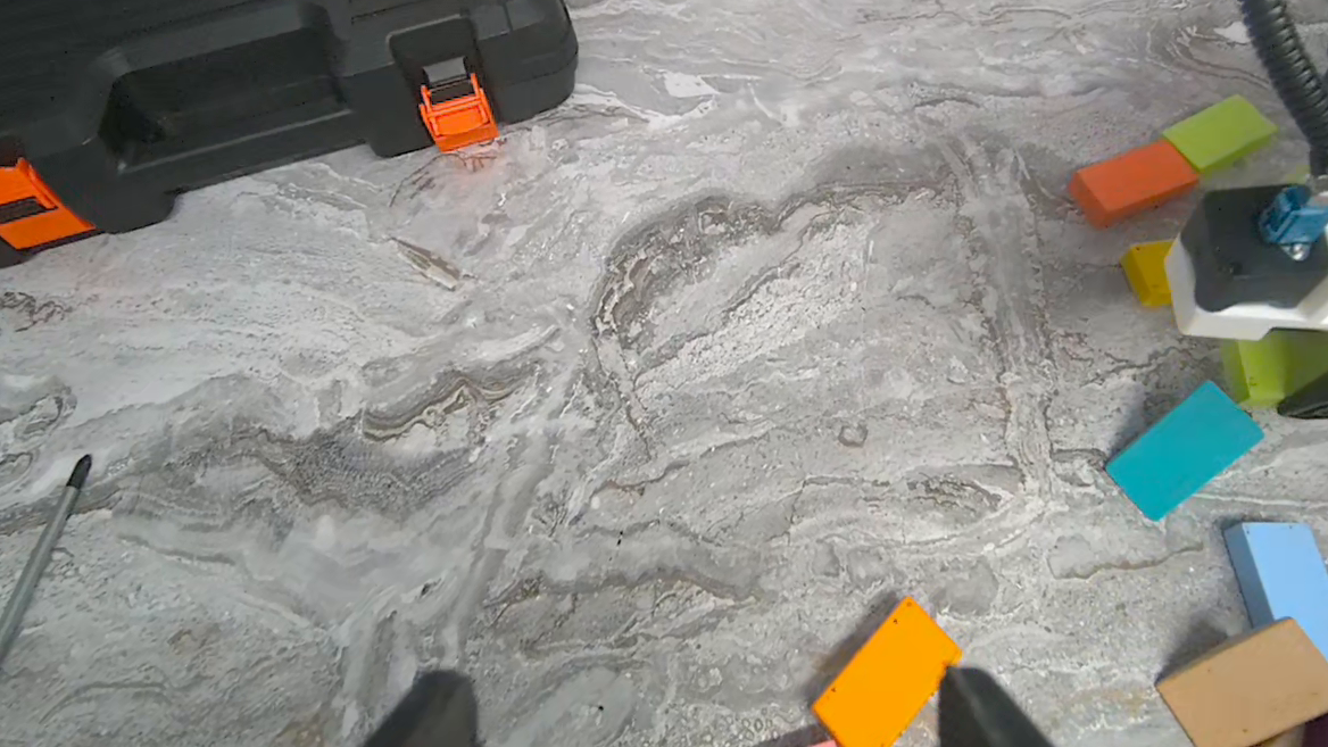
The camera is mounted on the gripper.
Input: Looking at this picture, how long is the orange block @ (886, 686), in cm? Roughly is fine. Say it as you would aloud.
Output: six centimetres
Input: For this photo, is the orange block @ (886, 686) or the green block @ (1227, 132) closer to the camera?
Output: the orange block
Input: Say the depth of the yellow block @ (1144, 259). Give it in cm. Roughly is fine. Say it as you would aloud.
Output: thirty-nine centimetres
